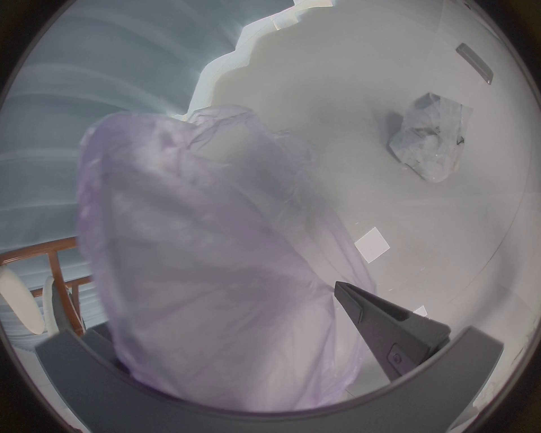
In camera coordinates, the point at 370,133 has a depth of 18.4 cm.
The distance separating the point at 355,204 and the point at 362,139 is roughly 10.5 cm.
The point at 346,209 lies at roughly 21.4 cm from the camera.
The nearer to the camera, of the point at 271,114 and the point at 355,204, is the point at 355,204.
The distance of the point at 346,209 from the point at 398,214 is about 8.4 cm.
The point at 398,214 lies at roughly 17.7 cm from the camera.
